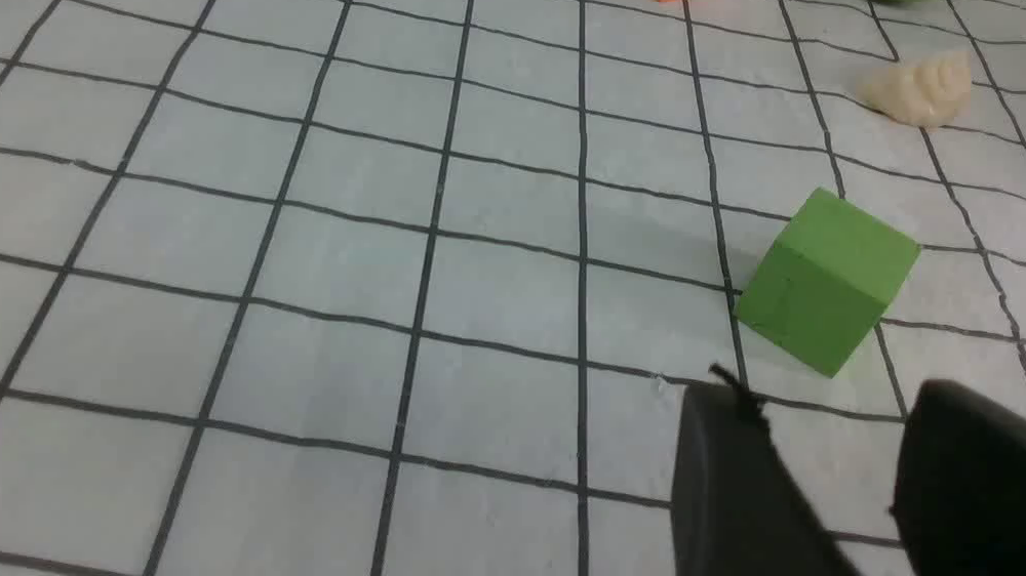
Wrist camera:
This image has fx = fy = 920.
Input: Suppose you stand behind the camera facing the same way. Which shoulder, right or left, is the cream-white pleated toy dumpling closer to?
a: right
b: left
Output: a
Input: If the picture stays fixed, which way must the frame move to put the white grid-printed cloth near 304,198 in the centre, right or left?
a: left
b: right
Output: a
